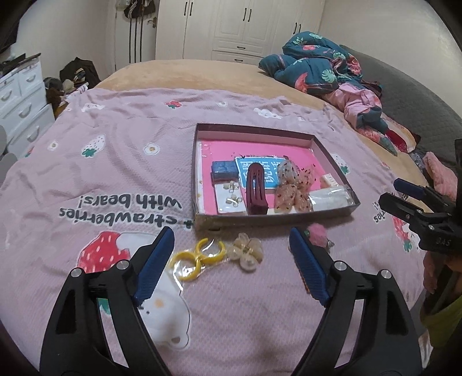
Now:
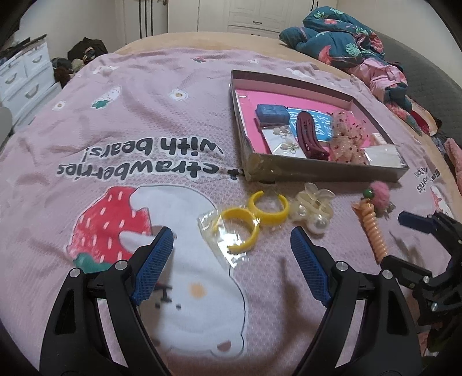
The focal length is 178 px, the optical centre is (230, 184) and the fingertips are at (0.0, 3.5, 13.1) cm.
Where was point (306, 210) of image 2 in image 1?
[238, 253]
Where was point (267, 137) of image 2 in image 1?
[217, 192]
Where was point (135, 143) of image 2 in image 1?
[117, 197]
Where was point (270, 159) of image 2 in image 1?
[211, 217]
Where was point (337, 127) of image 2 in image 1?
[283, 177]
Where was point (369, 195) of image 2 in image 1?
[306, 236]
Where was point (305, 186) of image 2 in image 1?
[239, 236]
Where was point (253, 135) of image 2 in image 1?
[206, 191]
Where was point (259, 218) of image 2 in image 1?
[200, 260]
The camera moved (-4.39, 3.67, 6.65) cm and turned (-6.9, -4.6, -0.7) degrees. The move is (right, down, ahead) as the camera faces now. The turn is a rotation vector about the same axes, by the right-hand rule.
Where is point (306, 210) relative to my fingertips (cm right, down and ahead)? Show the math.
Same point in image 1: (238, 253)
Lens distortion: too large to triangulate
Depth: about 14.9 cm
Right of the camera: about 6.8 cm
Down from the camera: about 2.4 cm
From the fingertips = (right, down, depth) - fingertips = (6.8, 2.4, 14.9) - (0.0, 3.5, 13.1) = (6.8, -1.1, 1.8) cm
If I closed now, would that point be between the fingertips? no
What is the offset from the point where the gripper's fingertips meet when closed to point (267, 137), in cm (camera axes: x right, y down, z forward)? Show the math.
Same point in image 1: (217, 192)
Lens distortion: small
Corrected for the turn = (217, 192) rotated by (6.9, 4.6, 0.7) degrees = (231, 170)
Disparity in x = 231 - 267 = -36 px
Pixels from centre = 231 - 230 = 1 px
Depth = (focal length * move right - pixels from centre * move ahead) / disparity = (178 * (-4.39) - 1 * 6.65) / (-36) = (-781.42 - 6.65) / (-36) = -788.07 / (-36) = 21.9 cm
Right of the camera: about 4.7 cm
Down from the camera: about -6.0 cm
From the fingertips = (right, down, depth) - fingertips = (4.7, -6.0, 21.9) - (0.0, 3.5, 13.1) = (4.7, -9.5, 8.8) cm
If I closed now, would that point be between the fingertips? no
